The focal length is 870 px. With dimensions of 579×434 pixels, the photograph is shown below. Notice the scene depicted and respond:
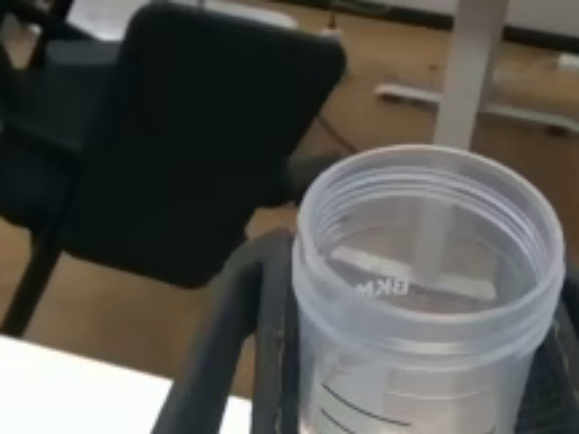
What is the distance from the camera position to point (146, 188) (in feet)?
3.331

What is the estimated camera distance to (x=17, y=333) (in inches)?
45.02

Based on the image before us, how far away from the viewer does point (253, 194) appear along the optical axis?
105.3cm

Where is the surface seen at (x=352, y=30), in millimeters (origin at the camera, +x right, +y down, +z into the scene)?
(224, -641, 3100)

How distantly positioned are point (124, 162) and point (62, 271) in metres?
0.814

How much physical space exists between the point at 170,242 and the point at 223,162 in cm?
12.2

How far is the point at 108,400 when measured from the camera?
1.430ft

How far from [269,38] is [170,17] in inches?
4.28

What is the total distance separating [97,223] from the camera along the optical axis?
102.8cm

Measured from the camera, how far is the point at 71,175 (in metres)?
1.060

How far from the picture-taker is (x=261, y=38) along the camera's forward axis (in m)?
0.956

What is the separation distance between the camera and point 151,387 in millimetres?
449

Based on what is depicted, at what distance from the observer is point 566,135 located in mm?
2458

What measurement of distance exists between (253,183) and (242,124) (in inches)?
3.10

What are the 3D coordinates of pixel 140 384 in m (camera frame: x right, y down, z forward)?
(-0.077, 0.087, 0.450)

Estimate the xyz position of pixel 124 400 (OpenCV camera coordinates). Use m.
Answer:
(-0.083, 0.093, 0.437)
